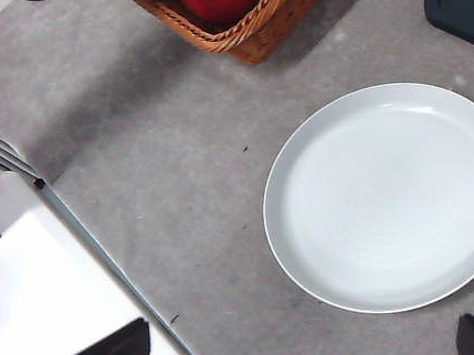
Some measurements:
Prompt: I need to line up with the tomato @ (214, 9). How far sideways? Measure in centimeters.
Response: Left by 8.2 cm

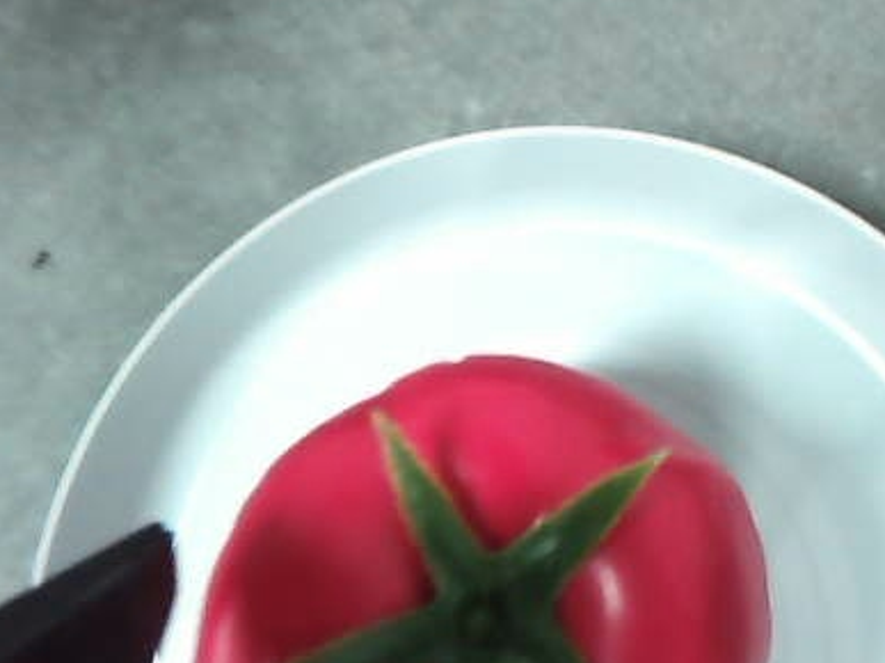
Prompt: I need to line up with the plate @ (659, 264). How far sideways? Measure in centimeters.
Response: Right by 2.1 cm

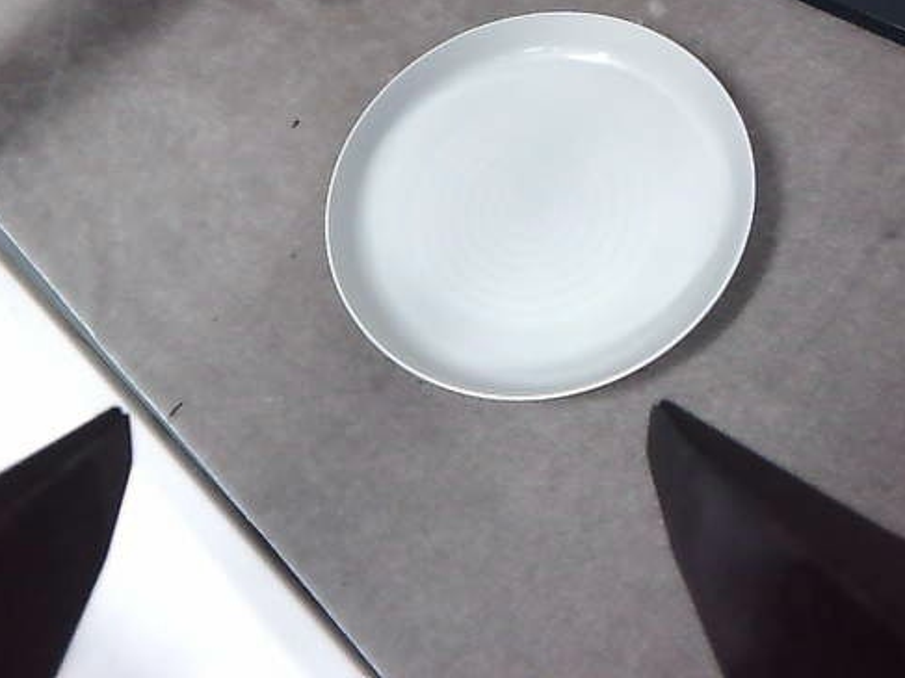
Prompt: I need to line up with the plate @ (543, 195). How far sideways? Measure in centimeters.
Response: Right by 6.8 cm

